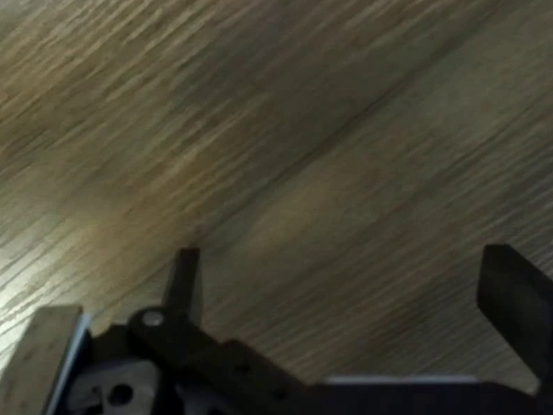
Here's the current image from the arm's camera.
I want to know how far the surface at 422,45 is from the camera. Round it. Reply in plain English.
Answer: The surface at 422,45 sits 15 cm from the camera.
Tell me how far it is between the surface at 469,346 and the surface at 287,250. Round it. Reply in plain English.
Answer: Between the surface at 469,346 and the surface at 287,250, the distance is 8 cm.
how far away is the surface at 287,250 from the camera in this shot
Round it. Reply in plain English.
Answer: The distance from the camera to the surface at 287,250 is 17 cm.
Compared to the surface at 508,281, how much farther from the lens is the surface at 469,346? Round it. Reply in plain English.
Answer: Measured from the camera, the surface at 469,346 sits behind the surface at 508,281 by 5 cm.
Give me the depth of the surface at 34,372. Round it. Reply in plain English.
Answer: The distance between the camera and the surface at 34,372 comes out to 9 cm.
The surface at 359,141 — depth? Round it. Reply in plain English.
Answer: By my estimate, the surface at 359,141 is 16 cm from the camera.
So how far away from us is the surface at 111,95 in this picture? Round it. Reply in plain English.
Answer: Along the camera's viewing axis, the surface at 111,95 is 15 cm out.
